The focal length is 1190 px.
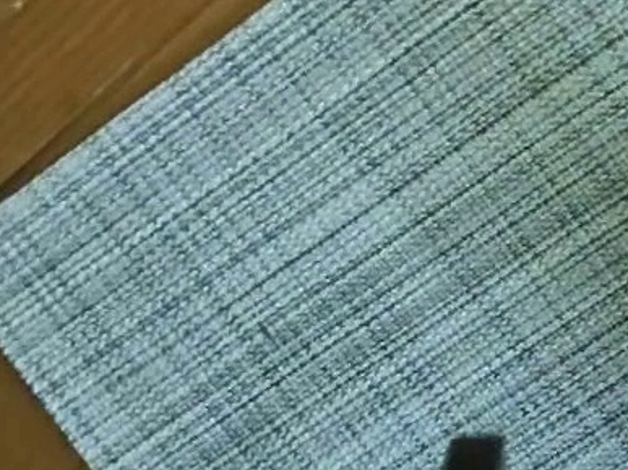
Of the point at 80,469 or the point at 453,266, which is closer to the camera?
the point at 453,266

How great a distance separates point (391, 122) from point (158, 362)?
0.338 feet

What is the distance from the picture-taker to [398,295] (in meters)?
0.356

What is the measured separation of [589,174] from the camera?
336 millimetres

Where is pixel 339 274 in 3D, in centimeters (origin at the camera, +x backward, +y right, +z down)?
(-36.1, 0.8, 1.2)

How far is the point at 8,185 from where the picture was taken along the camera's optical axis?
39.1cm

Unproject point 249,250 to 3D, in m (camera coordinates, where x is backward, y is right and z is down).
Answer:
(-0.369, -0.018, 0.005)

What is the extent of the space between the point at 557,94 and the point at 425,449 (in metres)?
0.113

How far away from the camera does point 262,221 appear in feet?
1.205

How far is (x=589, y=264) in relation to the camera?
1.109 feet

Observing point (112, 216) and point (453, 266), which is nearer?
point (453, 266)

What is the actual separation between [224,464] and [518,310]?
104 mm

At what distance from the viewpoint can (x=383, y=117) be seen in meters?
0.353

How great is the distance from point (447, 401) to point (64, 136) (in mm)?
137

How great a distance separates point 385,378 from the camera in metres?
0.360

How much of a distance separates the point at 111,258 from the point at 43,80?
55 mm

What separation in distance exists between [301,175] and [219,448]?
0.088m

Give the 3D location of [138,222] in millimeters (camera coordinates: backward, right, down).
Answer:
(-379, -50, -3)

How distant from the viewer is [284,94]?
14.24 inches

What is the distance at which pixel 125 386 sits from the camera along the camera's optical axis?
38.5 cm
